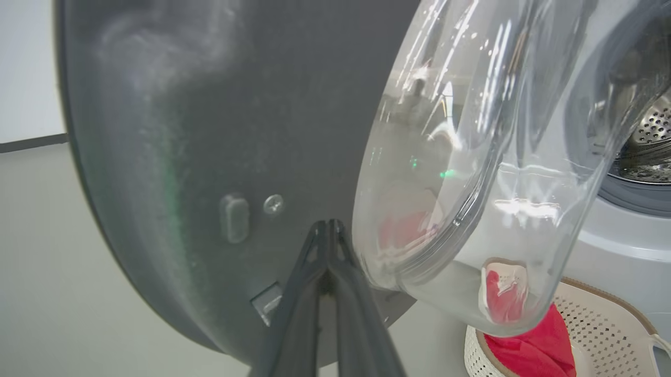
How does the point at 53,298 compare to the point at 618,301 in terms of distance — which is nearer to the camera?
the point at 618,301

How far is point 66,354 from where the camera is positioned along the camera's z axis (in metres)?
0.447

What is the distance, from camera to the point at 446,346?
0.486 metres

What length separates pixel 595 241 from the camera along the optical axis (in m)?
0.409

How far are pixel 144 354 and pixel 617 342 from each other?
85.6cm

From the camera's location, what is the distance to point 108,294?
1.807 feet

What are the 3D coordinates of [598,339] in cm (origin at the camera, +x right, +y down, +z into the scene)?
(48.3, 28.8, 44.1)

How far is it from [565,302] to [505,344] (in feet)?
0.592

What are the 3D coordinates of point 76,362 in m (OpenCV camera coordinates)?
(-0.475, 0.334, 0.444)

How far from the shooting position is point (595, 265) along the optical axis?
1.380 feet

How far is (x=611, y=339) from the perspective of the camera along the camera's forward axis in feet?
1.384

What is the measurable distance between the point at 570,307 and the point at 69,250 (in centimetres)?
107.8

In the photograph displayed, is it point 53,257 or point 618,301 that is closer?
point 618,301

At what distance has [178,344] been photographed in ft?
1.618

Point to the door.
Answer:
(209, 130)

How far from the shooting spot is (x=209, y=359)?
47.3 cm

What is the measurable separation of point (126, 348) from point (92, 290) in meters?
0.163
